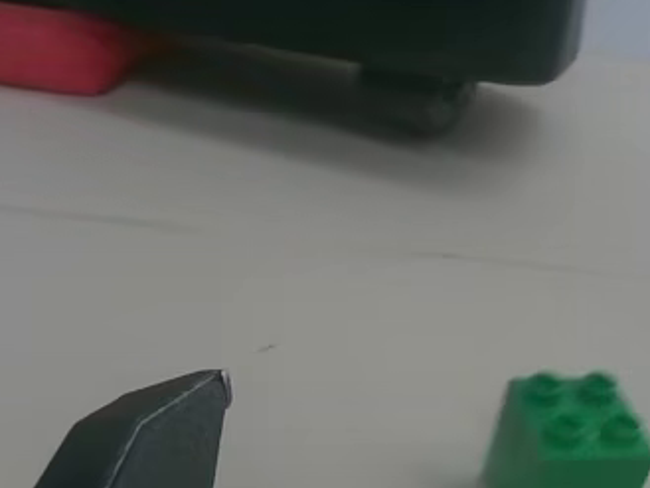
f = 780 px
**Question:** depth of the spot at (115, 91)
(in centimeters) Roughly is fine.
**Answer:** The depth is 39 cm.

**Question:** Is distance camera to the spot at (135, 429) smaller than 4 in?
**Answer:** Yes

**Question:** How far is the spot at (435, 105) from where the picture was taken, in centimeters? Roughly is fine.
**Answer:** The depth is 42 cm.

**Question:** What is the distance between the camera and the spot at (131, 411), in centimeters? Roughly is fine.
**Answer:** 8 cm from the camera.

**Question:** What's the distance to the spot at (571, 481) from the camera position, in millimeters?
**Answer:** The depth is 161 mm.

